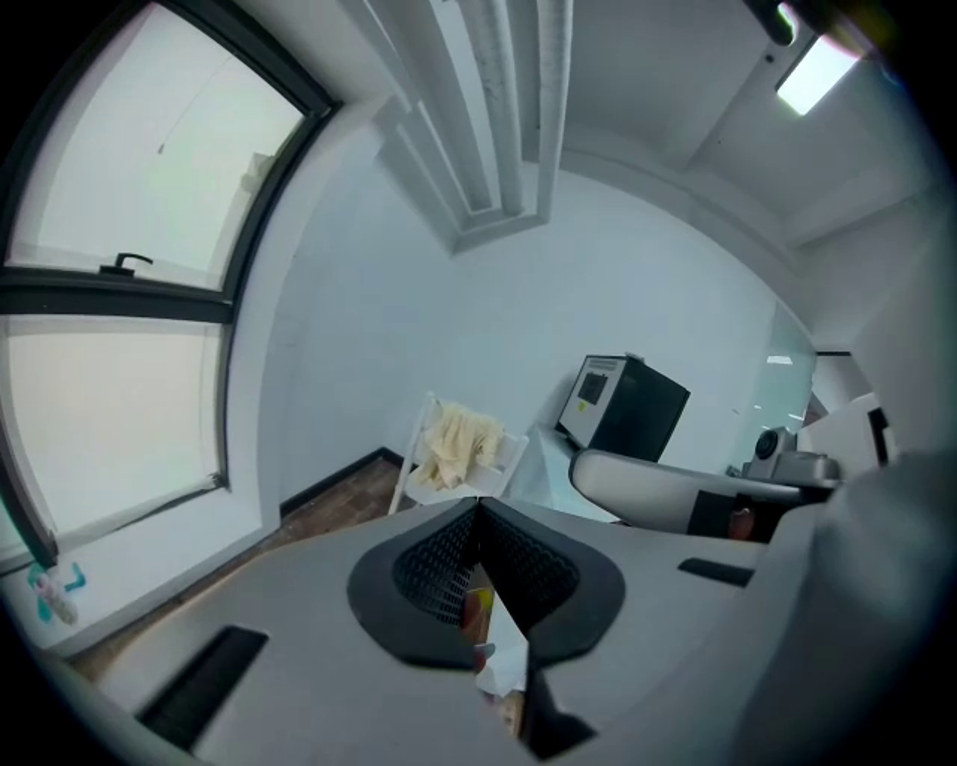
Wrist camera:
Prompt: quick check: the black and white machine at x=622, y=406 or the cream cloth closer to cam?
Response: the cream cloth

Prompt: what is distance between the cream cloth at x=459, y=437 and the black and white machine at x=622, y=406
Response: about 25.6 inches

